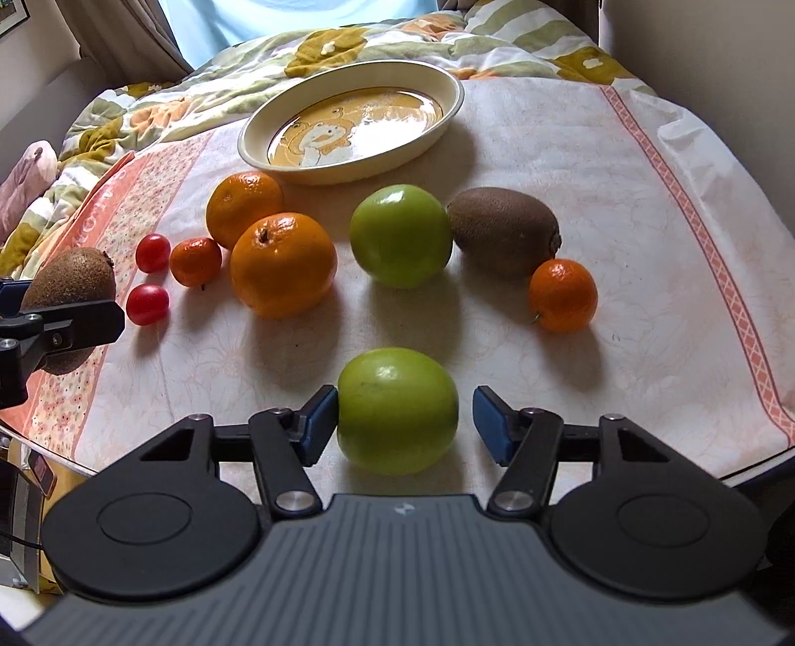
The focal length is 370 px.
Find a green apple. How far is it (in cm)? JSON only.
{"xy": [398, 410], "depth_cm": 11.5}
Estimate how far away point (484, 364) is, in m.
0.183
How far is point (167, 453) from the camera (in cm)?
7.1
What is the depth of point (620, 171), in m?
0.246
